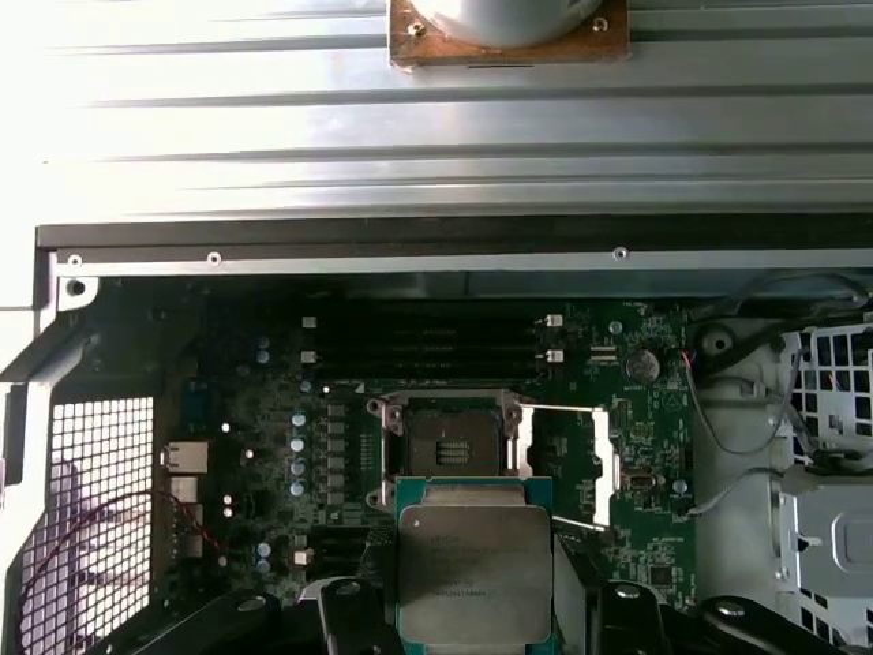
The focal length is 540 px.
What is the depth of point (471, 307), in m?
0.326
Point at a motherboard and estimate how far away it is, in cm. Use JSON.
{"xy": [325, 401], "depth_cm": 32.7}
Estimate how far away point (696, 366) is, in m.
0.333
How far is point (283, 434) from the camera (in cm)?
32.6
